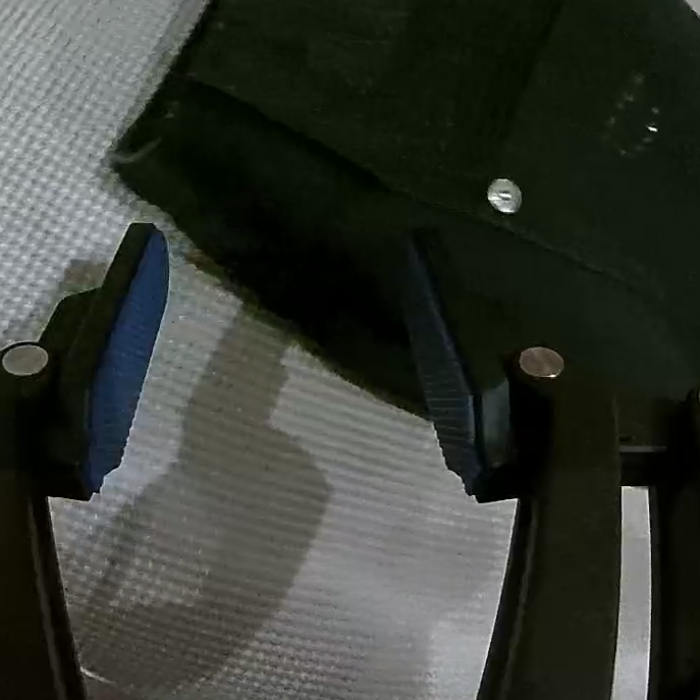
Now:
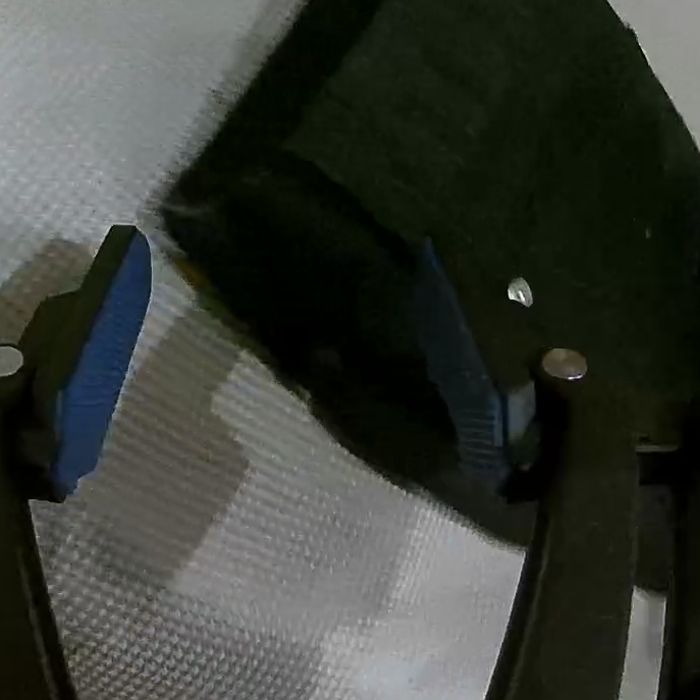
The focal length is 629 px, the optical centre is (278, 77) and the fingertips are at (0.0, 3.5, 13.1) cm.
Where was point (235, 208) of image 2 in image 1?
[185, 154]
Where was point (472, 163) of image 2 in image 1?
[402, 68]
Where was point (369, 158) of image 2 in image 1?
[280, 75]
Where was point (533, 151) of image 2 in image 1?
[474, 48]
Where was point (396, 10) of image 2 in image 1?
out of view
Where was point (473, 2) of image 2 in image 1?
out of view
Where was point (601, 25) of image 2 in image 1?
out of view
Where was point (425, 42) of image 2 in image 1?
out of view
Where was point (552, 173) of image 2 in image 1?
[514, 72]
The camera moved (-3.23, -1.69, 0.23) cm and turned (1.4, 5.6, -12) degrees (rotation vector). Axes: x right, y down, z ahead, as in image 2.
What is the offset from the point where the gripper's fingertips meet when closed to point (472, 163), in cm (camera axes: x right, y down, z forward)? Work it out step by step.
In image 1: (402, 68)
Lens distortion: small
Without the rotation = (402, 68) rotated by (-1.4, -5.6, 12) degrees = (337, 103)
Shift in x = 337 - 472 = -135 px
Pixels from centre = 337 - 278 = 59 px
Depth = (focal length × move right - pixels from centre × move ahead) / shift = (629 × (-3.23) - 59 × 0.23) / (-135) = (-2031.67 - 13.57) / (-135) = -2045.24 / (-135) = 15.1 cm
Right of the camera = (x - centre x) × depth / focal length = (472 - 278) × 15.1 / 629 = 4.7 cm
Down from the camera = (y - centre y) × depth / focal length = (163 - 77) × 15.1 / 629 = 2.1 cm
From the fingertips = (right, down, depth) - fingertips = (4.7, 2.1, 15.1) - (0.0, 3.5, 13.1) = (4.7, -1.4, 2.0) cm
Between the fingers? no
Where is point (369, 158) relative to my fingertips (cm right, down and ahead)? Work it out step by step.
In image 1: (280, 75)
Lens distortion: small
Without the rotation = (280, 75) rotated by (-1.4, -5.6, 12) degrees = (218, 84)
Shift in x = 218 - 369 = -151 px
Pixels from centre = 218 - 278 = -60 px
Depth = (focal length × move right - pixels from centre × move ahead) / shift = (629 × (-3.23) - (-60) × 0.23) / (-151) = (-2031.67 - (-13.8)) / (-151) = -2017.87 / (-151) = 13.4 cm
Right of the camera = (x - centre x) × depth / focal length = (369 - 278) × 13.4 / 629 = 1.9 cm
Down from the camera = (y - centre y) × depth / focal length = (158 - 77) × 13.4 / 629 = 1.7 cm
From the fingertips = (right, down, depth) - fingertips = (1.9, 1.7, 13.4) - (0.0, 3.5, 13.1) = (1.9, -1.8, 0.3) cm
Between the fingers? maybe
